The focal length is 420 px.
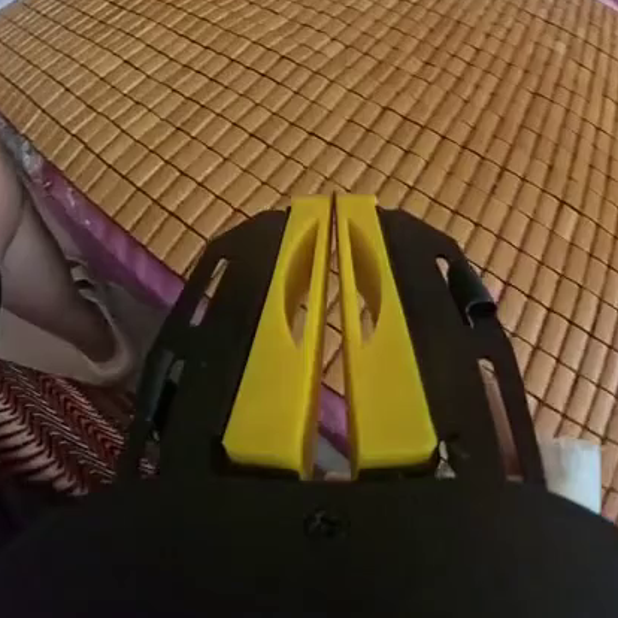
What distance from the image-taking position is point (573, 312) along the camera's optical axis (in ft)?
1.034

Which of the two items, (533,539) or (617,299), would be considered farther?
(617,299)

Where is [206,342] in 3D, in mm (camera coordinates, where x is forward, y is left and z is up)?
(79, 19, -7)

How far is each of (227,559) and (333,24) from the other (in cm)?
52.0

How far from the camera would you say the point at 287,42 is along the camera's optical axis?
0.404 metres

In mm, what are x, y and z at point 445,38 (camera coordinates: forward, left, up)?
(419, -171, 325)

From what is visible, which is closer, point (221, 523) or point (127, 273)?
point (221, 523)

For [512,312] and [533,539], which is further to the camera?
[512,312]

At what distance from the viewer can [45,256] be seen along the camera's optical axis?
1.715ft

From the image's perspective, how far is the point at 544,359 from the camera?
305 millimetres

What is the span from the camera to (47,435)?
33.2 centimetres

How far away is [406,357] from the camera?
0.246 ft

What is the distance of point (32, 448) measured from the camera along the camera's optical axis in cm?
30.3

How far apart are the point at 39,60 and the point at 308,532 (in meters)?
0.580

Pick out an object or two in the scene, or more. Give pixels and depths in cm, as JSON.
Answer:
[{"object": "bed", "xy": [447, 93], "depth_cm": 38.7}]

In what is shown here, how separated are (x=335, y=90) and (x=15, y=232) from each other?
1.401 ft

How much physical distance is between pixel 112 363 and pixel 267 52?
0.621 m

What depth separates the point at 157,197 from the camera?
0.340 m
